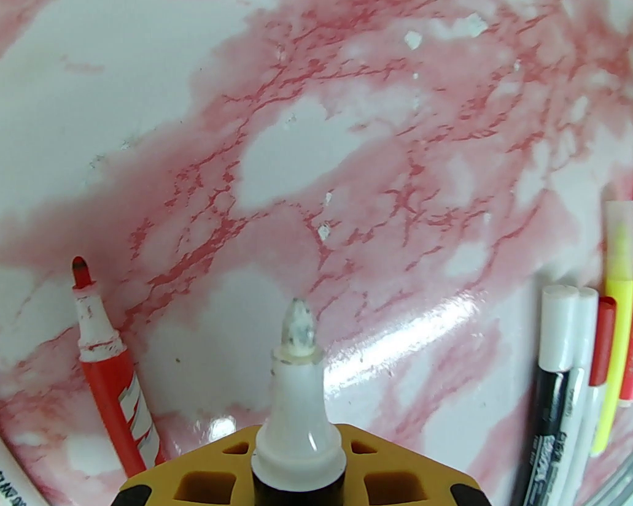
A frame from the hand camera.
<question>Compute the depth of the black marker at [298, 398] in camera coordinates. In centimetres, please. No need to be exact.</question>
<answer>Around 6 centimetres</answer>
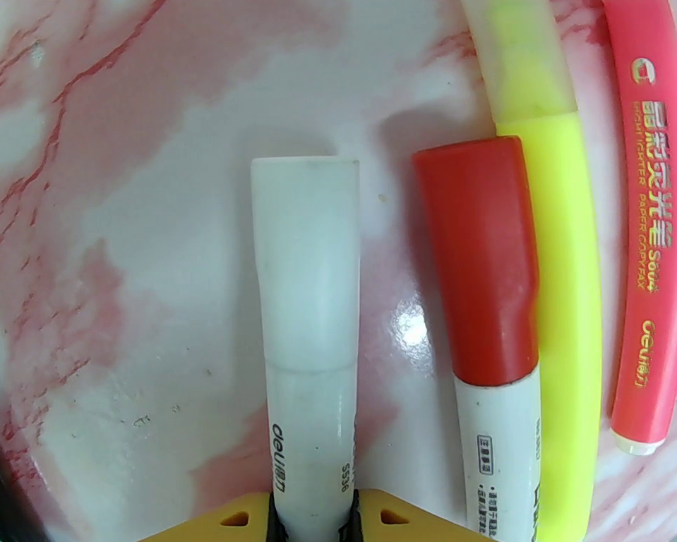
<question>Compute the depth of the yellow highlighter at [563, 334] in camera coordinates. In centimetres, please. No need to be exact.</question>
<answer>Around 7 centimetres</answer>
